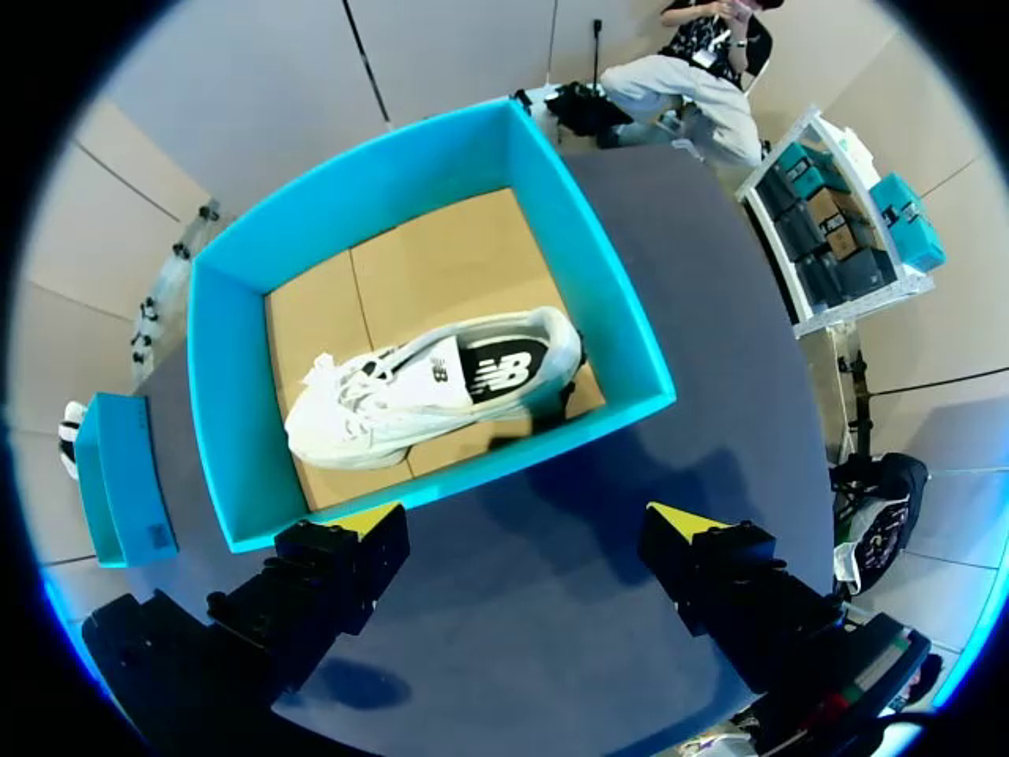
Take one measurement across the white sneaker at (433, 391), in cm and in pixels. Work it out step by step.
Actual size: about 7.3 cm
Endpoints: (421, 336), (443, 433)
Size in the image = sqrt((443 - 421)^2 + (433 - 336)^2) = 99 px
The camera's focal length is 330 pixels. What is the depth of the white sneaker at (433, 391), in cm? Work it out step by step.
Depth = focal length * actual size / size in the image = 330 * 7.3 / 99 = 24.3 cm
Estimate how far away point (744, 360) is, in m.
0.349
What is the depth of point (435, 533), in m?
0.315
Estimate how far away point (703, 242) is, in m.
0.367
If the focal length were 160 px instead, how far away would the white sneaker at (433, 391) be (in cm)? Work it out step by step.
Depth = focal length * actual size / size in the image = 160 * 7.3 / 99 = 11.8 cm
